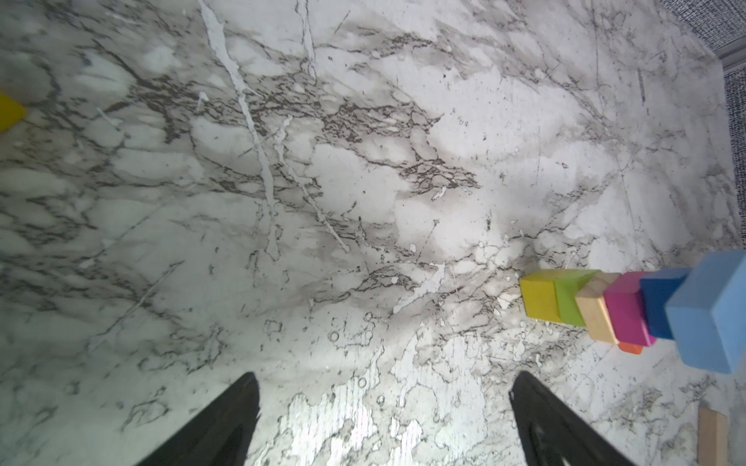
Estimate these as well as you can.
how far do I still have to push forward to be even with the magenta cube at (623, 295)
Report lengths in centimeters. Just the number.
5.4
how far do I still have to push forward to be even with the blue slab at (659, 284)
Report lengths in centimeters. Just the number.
4.9
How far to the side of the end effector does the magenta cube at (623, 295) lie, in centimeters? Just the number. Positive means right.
+13.5
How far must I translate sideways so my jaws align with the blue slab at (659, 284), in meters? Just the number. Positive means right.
+0.145
